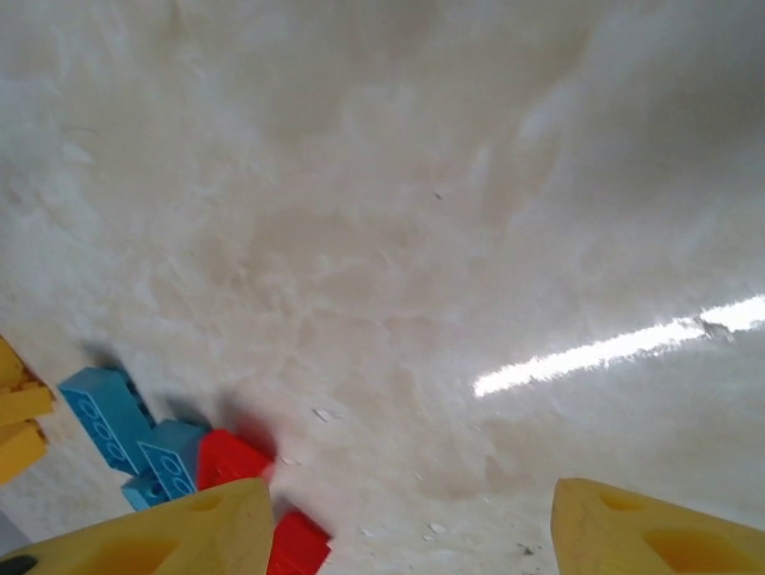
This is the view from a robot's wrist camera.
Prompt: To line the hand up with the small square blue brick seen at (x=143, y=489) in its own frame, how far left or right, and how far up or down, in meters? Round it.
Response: 0.15 left, 0.14 down

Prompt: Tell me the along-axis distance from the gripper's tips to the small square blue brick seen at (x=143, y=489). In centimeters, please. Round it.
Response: 15

